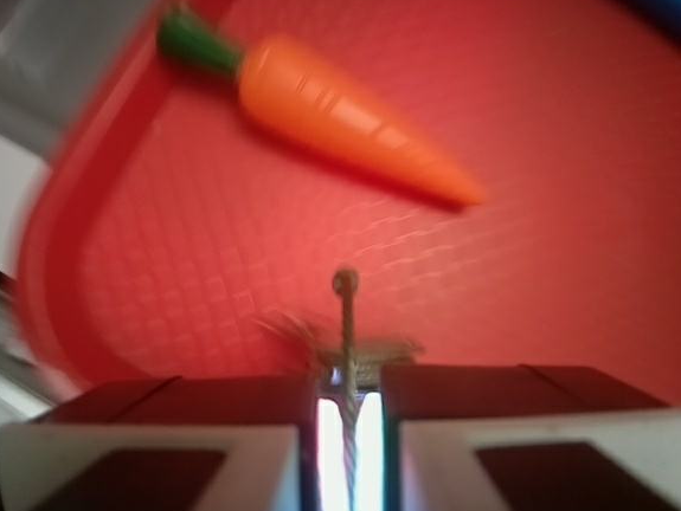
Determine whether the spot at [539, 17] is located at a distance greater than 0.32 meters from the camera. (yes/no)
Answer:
No
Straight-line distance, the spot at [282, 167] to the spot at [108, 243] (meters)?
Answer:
Roughly 0.071 meters
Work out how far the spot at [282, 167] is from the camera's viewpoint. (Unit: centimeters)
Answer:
Roughly 15.0 centimeters
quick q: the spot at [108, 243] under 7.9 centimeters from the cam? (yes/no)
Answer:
No
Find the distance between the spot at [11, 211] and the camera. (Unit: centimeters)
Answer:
Roughly 14.7 centimeters
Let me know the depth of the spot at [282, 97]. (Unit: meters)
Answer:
Roughly 0.129 meters
